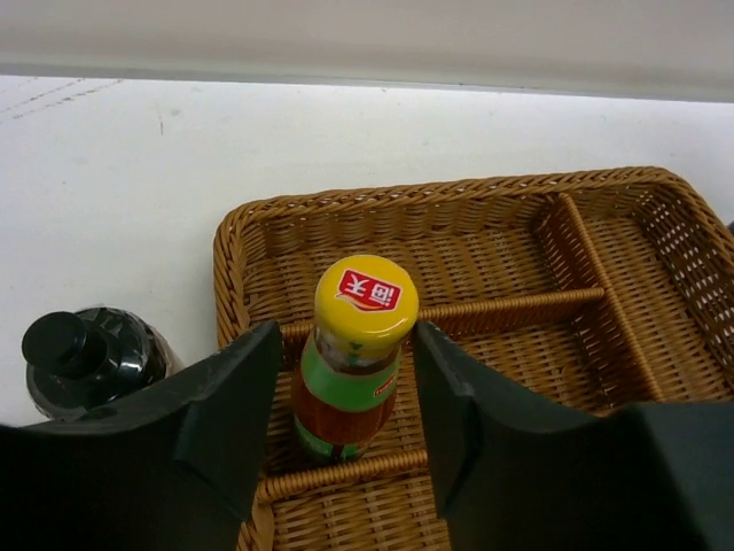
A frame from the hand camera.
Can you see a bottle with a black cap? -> Yes, on the left.
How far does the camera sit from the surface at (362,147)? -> about 43.6 cm
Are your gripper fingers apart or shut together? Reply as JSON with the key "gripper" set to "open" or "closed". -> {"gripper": "open"}
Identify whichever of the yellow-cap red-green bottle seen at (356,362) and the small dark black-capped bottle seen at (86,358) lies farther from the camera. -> the small dark black-capped bottle
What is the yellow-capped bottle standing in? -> A brown woven tray with dividers.
